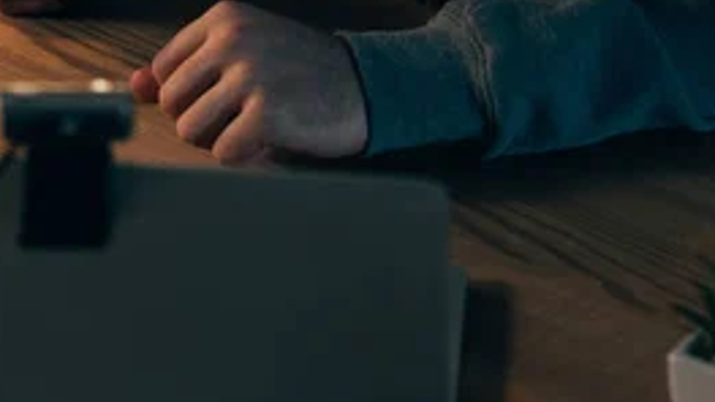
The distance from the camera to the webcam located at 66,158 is 5.8 ft.
